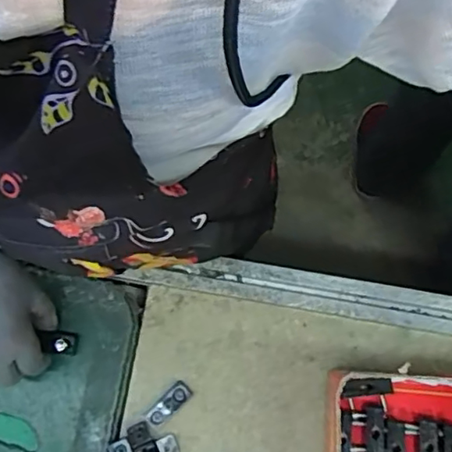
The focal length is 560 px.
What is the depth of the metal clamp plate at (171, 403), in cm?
54.9
